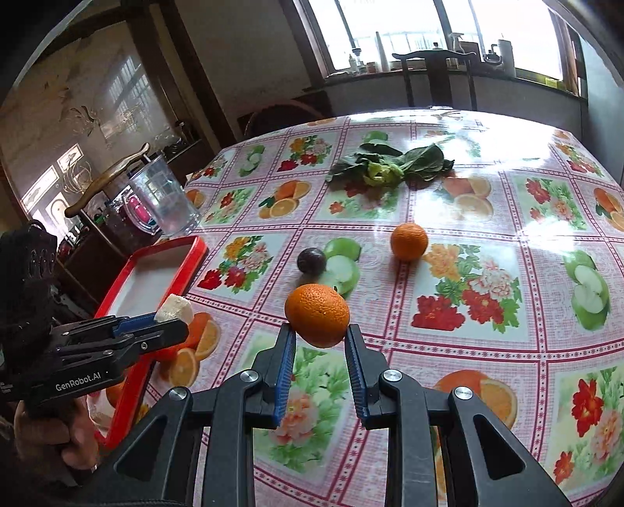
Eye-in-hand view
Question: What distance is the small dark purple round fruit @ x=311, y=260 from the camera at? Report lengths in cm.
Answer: roughly 21.9 cm

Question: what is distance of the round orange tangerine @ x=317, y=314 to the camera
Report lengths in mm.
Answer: roughly 114 mm

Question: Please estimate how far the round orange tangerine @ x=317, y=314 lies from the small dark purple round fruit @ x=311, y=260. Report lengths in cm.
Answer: roughly 10.9 cm

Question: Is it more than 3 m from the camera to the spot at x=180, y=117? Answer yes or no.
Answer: no

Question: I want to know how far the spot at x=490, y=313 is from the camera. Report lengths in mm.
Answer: roughly 148 mm

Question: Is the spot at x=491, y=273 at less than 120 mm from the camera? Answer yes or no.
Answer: no

